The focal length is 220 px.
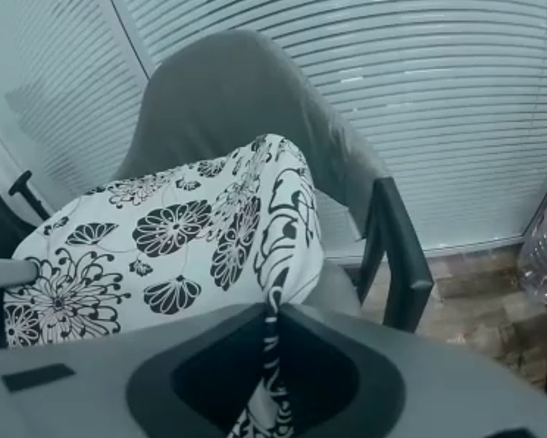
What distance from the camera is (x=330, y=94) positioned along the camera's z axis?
44.6cm

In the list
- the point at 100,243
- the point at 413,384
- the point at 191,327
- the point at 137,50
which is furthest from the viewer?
the point at 137,50

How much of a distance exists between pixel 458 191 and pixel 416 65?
1.274 ft

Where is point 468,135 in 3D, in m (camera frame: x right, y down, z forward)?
(0.496, -0.203, 0.429)

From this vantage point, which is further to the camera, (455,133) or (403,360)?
(455,133)

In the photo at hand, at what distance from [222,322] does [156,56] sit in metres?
0.61

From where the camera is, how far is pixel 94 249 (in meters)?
0.24

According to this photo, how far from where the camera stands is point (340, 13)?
32.2cm

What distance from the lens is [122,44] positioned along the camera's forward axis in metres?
0.41

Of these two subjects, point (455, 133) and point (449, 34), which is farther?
point (455, 133)

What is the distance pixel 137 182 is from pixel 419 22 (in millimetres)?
598

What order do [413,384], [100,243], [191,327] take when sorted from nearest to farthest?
[413,384]
[191,327]
[100,243]

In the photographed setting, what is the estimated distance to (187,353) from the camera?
2.54 inches

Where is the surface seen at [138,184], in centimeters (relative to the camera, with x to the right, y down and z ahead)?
(-19.4, -4.7, 29.1)

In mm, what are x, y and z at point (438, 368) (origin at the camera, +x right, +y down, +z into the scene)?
(49, 46, 51)

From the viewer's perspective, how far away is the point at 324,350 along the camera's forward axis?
7.5cm

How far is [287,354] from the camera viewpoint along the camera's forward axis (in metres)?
0.10

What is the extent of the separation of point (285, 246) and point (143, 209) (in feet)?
0.75

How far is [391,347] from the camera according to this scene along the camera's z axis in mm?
65

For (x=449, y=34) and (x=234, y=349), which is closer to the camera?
(x=234, y=349)

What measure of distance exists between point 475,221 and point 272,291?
2.635ft

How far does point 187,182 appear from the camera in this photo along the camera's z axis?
269 millimetres
